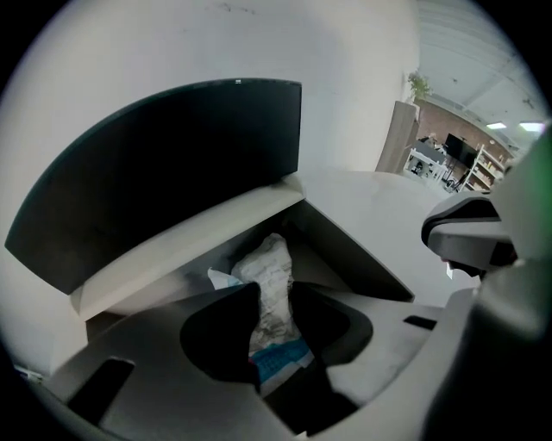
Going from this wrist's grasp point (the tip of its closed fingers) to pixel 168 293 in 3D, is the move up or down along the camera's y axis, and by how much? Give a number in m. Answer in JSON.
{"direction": "down", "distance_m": 0.019}

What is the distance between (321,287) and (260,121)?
0.379 feet

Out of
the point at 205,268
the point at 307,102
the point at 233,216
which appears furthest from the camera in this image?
the point at 307,102

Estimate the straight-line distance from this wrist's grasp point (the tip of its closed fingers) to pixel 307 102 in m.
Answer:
0.294

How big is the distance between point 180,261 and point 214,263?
0.045 m

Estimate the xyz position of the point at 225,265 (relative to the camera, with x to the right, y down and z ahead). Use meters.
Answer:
(-0.051, 0.047, 0.124)

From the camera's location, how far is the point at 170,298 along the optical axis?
0.100 meters

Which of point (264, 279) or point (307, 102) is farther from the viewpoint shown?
point (307, 102)

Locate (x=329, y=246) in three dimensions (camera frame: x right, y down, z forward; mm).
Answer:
(50, 24, 112)

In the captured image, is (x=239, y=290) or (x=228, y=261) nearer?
(x=239, y=290)

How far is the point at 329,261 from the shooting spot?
0.121 m

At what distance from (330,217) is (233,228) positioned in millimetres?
78

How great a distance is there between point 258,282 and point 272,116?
119 millimetres

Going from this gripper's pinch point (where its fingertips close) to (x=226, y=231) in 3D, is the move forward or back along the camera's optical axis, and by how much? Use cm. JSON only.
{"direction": "back", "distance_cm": 2.5}

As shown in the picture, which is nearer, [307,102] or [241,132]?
[241,132]

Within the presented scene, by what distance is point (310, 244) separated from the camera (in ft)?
0.447

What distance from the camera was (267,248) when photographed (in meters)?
0.119

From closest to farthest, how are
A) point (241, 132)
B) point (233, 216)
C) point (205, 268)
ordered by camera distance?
point (241, 132) → point (233, 216) → point (205, 268)

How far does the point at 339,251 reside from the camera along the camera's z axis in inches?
4.09

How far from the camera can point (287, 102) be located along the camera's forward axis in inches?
2.59

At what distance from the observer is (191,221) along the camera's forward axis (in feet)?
0.269

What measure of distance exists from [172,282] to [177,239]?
0.190 ft

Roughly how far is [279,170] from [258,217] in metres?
0.041

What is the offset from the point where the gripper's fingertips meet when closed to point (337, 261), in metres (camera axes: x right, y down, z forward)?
(0.049, -0.015, 0.000)

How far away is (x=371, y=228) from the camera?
0.100 meters

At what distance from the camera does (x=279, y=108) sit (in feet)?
0.218

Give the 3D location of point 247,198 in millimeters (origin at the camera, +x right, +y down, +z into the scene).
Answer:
(-22, -16, 98)
